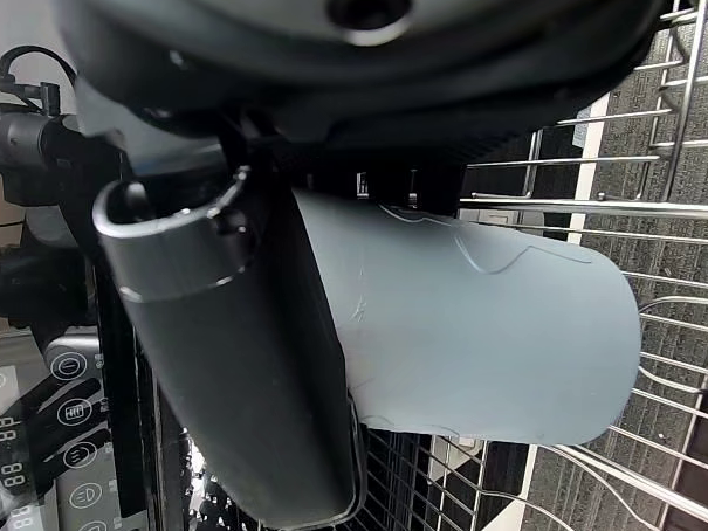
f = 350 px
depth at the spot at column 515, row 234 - 10.8 centimeters
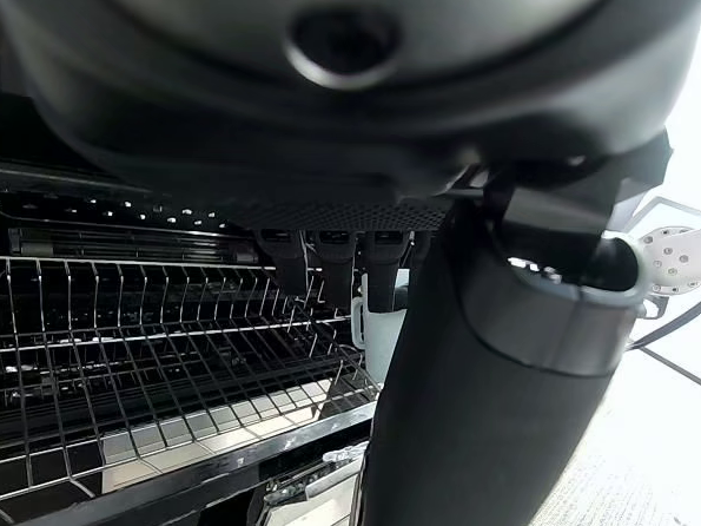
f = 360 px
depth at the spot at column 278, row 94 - 5.4 centimeters
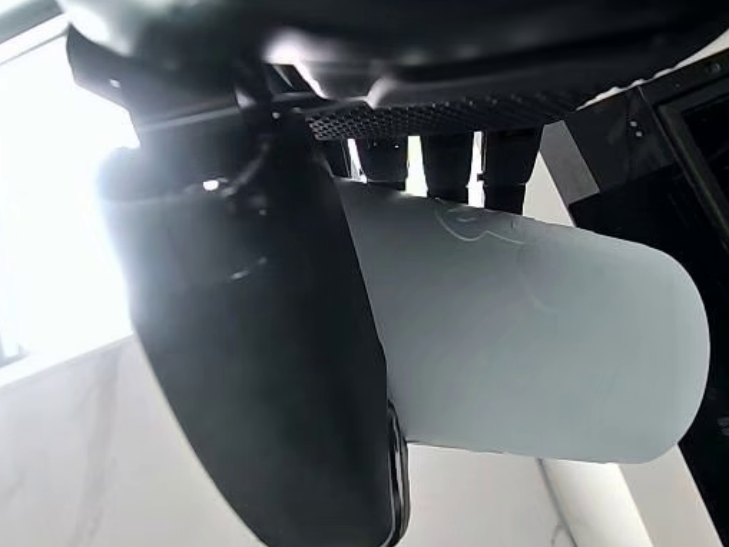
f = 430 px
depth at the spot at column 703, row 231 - 30.6 centimeters
